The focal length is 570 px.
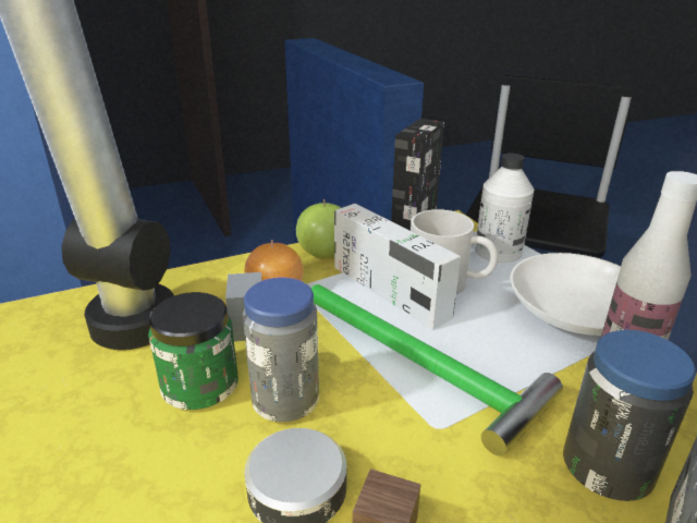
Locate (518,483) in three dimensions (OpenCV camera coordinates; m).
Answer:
(0.150, 0.195, 0.499)

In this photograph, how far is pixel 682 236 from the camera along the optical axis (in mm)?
517

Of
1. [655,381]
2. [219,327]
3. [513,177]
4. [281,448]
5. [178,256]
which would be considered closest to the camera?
[655,381]

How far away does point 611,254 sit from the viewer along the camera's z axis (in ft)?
8.544

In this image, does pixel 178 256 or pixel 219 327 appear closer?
pixel 219 327

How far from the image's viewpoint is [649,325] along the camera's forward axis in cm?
54.9

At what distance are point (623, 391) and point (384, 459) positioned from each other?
0.213 meters

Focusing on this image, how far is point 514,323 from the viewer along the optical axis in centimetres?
70.1

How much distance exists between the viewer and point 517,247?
2.699ft

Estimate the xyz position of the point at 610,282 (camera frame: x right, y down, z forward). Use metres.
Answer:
(0.346, 0.028, 0.750)

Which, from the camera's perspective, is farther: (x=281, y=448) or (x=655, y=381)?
(x=281, y=448)

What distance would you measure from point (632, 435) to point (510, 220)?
402mm

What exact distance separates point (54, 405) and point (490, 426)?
0.432 meters

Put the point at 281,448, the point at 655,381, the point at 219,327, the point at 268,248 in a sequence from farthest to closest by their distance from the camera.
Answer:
the point at 268,248
the point at 219,327
the point at 281,448
the point at 655,381

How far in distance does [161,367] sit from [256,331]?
115 millimetres

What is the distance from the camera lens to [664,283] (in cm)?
52.5

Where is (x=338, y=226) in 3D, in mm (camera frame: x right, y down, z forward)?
(-14, -48, 773)

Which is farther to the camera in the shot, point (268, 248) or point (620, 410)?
point (268, 248)

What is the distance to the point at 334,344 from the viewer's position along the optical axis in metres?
0.664

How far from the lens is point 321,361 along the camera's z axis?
639 mm

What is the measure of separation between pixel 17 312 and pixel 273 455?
1.438 ft

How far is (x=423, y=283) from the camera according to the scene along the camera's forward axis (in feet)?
2.208

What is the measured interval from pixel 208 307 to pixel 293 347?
107 mm
